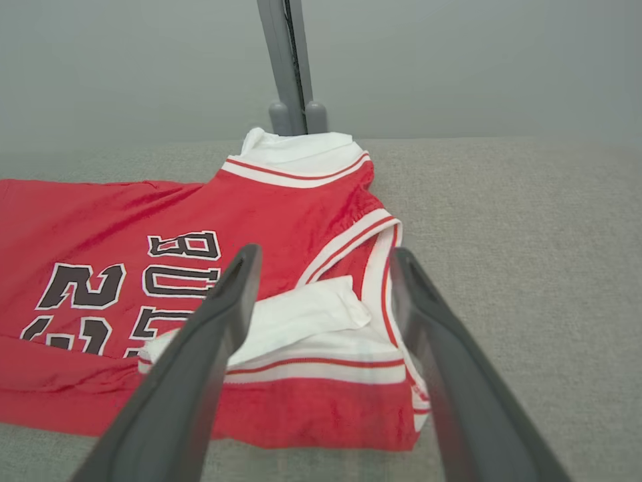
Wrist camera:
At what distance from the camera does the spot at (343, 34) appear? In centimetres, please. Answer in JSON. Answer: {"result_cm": 48.9}
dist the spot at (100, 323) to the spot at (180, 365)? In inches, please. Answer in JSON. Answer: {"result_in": 9.0}
